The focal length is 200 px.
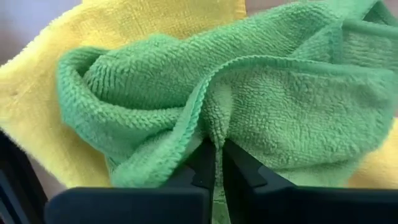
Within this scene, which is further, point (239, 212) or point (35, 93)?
point (35, 93)

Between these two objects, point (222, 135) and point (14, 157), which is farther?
point (14, 157)

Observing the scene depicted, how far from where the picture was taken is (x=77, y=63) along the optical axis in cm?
9.6

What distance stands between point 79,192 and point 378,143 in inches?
5.06

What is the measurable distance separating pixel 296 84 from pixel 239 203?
2.45 inches

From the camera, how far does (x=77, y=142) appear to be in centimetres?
10.6

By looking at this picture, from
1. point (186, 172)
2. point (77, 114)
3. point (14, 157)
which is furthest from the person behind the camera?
point (14, 157)

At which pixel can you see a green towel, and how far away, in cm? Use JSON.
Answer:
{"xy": [248, 106], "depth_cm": 9.7}

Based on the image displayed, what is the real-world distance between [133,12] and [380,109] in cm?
13.6

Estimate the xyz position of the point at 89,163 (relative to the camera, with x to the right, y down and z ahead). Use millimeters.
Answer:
(-60, 27, 108)

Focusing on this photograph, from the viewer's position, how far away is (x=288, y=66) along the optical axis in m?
0.096

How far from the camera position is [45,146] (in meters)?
0.101

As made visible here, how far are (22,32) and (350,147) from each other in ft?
0.666

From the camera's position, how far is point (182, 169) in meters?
0.070

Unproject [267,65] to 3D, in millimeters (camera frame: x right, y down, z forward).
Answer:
(32, -23, 96)

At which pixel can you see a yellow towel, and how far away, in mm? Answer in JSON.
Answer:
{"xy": [156, 19], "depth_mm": 110}

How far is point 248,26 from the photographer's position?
98mm

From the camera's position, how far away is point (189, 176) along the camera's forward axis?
0.213ft

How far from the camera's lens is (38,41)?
3.89 inches
